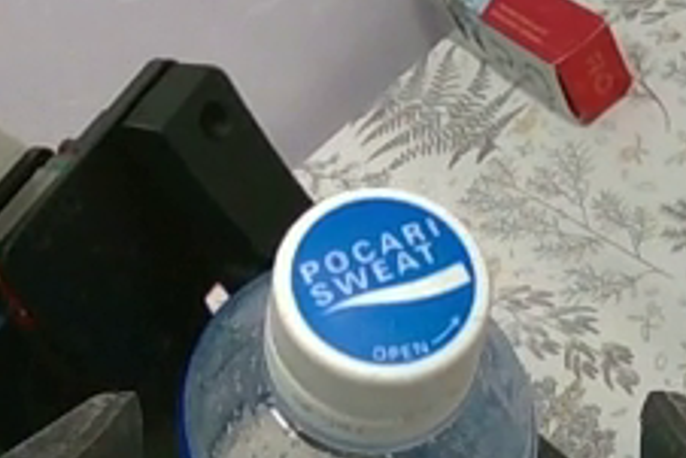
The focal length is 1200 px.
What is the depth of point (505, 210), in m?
0.668
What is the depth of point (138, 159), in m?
0.241
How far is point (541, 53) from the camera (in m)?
0.661
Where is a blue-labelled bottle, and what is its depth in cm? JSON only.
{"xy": [359, 438], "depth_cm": 16.6}
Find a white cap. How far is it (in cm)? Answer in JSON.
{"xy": [380, 289], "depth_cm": 15.3}
